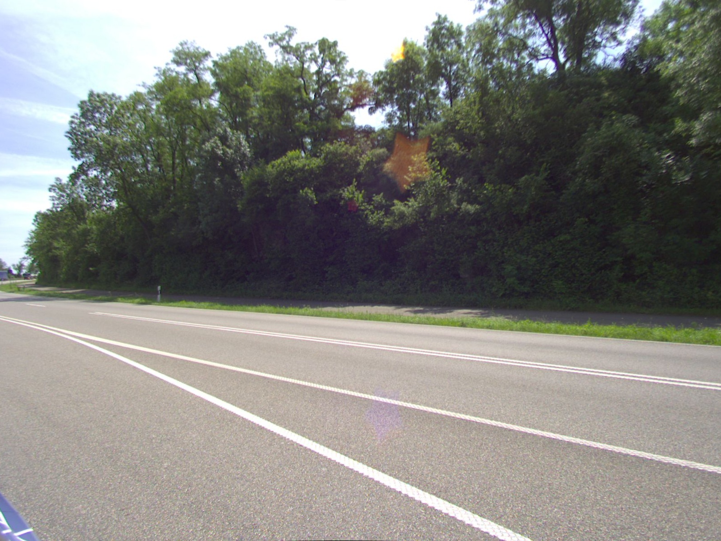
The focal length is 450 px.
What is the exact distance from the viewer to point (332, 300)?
25348 millimetres

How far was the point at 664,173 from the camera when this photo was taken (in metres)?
17.0

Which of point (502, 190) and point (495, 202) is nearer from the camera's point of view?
point (495, 202)

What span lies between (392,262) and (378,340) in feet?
55.8

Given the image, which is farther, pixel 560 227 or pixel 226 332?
pixel 560 227

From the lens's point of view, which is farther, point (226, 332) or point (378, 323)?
point (378, 323)

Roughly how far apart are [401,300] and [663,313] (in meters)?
10.6

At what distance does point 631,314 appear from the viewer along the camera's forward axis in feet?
52.1

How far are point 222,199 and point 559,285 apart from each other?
2162 centimetres

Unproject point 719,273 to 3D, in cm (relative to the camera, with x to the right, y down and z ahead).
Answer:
(1249, 10, 1617)

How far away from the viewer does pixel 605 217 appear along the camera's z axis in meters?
17.9

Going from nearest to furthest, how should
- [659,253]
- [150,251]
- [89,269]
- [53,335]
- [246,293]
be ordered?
[53,335] < [659,253] < [246,293] < [150,251] < [89,269]

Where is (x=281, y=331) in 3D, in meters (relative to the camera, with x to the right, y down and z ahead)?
(-2.13, 1.59, 12.09)

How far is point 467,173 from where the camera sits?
76.9 ft

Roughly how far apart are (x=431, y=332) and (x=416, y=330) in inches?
23.5

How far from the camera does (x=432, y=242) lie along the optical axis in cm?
2249

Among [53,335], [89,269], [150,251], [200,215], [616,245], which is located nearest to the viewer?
[53,335]

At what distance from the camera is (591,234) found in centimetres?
1810

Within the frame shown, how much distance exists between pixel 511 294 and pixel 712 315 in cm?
669

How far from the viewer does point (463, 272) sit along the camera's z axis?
21.2m

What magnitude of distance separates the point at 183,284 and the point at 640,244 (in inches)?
1291

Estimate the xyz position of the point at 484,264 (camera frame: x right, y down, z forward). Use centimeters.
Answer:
(562, -26, 2073)

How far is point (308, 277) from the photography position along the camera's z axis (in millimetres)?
27848
